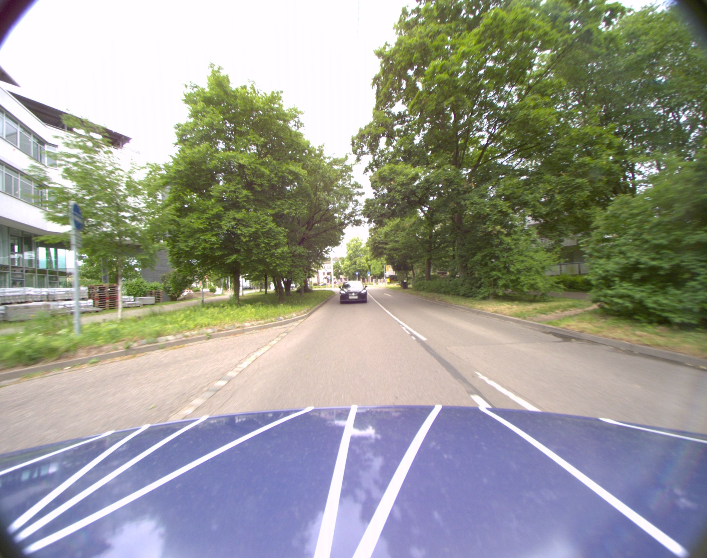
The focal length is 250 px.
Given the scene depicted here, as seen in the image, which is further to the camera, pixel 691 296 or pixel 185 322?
pixel 185 322

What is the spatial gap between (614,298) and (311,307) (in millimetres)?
11992

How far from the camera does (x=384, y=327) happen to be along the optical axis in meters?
8.60

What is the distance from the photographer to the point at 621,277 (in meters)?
5.84

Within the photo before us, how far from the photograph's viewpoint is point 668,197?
4.95 meters

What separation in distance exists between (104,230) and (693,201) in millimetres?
13650

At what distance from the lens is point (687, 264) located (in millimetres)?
4788

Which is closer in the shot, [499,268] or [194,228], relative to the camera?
[194,228]

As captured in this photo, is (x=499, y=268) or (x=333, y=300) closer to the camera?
(x=499, y=268)

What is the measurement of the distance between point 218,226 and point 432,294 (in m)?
14.7

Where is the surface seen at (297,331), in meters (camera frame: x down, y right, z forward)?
(1.77, -1.91, 8.39)

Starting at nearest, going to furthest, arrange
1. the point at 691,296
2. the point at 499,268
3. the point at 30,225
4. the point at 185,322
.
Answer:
the point at 691,296 → the point at 185,322 → the point at 499,268 → the point at 30,225

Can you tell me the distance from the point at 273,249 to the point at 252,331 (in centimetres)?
464

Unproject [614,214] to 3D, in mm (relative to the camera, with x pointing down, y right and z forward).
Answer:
(-1563, 6310, 5989)

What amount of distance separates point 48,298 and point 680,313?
26.4 meters

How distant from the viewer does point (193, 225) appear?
1004cm

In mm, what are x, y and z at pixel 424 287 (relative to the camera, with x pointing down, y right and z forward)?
(719, 6143, 21418)

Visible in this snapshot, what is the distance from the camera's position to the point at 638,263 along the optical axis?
17.9ft

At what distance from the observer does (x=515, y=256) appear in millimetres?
10025

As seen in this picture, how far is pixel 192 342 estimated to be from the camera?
6241 millimetres

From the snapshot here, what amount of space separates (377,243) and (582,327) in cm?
2648

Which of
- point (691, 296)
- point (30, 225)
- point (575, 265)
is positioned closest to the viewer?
point (691, 296)

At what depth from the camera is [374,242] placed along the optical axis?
1259 inches
